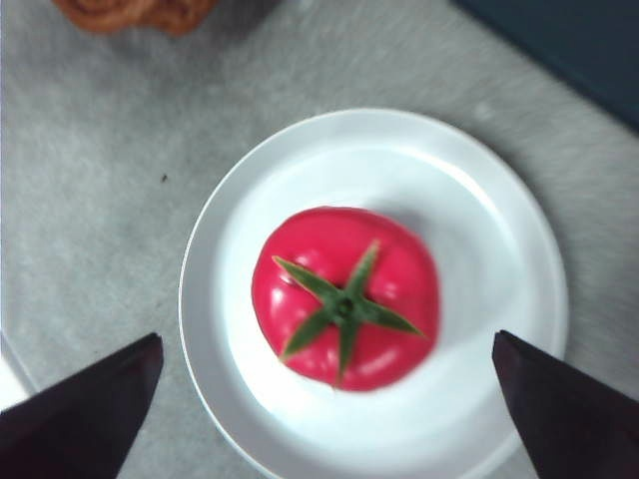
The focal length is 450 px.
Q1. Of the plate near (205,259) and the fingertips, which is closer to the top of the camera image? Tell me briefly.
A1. The plate near (205,259) is nearer the top of the camera image than the fingertips.

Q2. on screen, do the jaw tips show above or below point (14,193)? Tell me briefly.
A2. In the shot, the jaw tips are below point (14,193).

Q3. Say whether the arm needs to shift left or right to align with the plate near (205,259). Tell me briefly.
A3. Left, as far as I can tell.

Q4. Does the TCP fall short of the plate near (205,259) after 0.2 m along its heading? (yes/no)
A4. no

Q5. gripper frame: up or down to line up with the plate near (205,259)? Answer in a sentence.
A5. You'd move down.

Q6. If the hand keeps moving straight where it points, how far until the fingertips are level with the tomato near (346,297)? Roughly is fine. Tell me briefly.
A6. Roughly 0.04 m.

